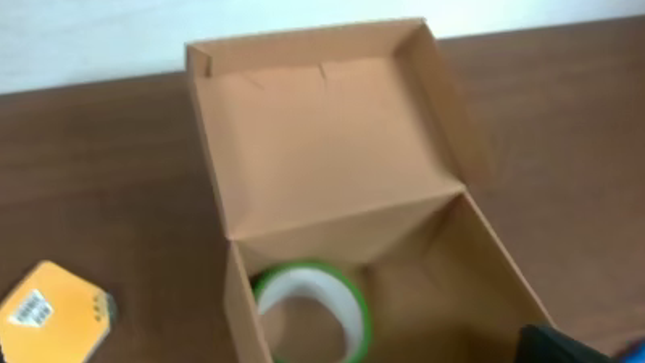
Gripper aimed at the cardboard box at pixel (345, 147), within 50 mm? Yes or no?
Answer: No.
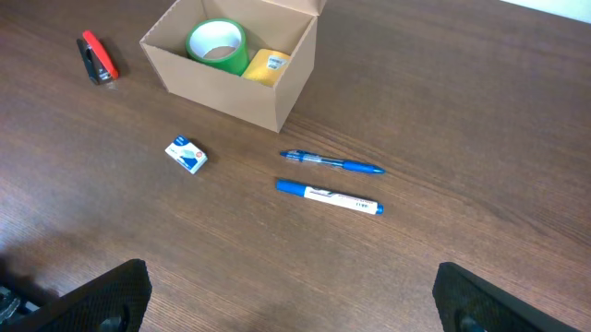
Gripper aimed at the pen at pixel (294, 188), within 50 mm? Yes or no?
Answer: No.
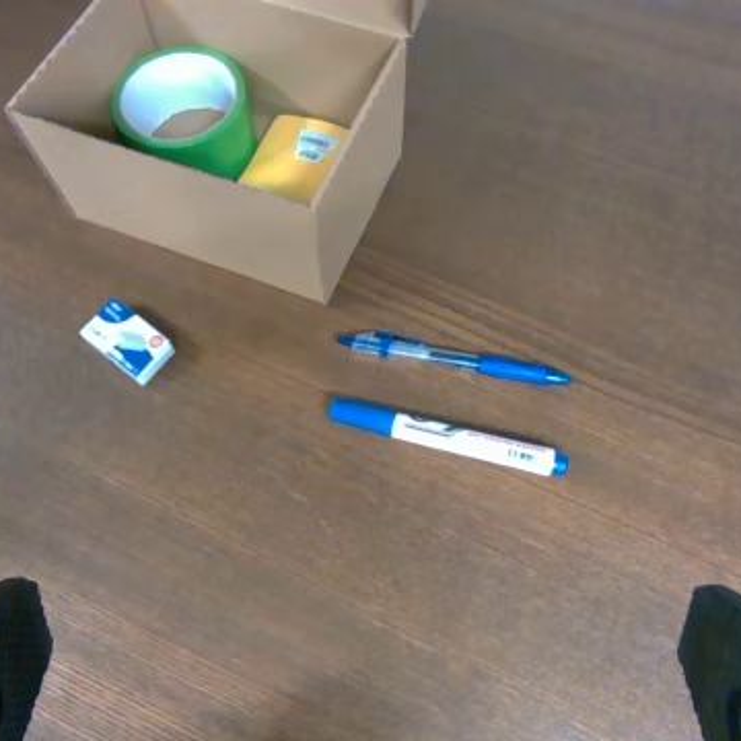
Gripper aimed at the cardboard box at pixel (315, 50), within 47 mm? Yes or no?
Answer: No.
